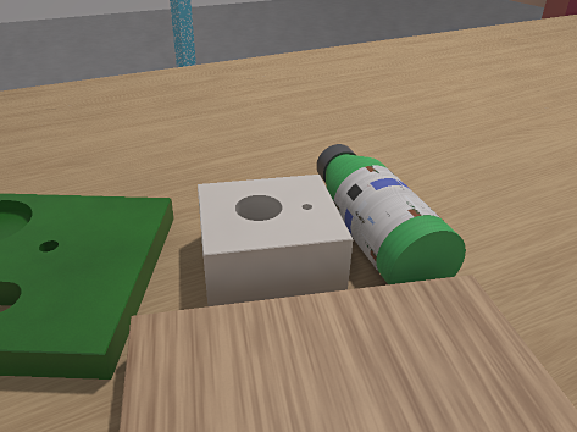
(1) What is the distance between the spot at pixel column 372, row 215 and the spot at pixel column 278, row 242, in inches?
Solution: 2.3
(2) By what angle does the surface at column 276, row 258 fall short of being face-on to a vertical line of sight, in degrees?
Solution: 90
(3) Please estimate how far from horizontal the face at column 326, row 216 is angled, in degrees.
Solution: 0
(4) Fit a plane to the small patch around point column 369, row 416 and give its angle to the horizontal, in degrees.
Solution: 0
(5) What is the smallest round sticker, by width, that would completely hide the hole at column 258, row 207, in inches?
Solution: 1.1
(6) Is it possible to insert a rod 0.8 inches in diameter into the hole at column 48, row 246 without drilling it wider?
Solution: No
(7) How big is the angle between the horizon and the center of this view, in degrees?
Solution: 34
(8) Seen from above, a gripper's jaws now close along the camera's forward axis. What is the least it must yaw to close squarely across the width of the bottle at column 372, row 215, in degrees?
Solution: 71
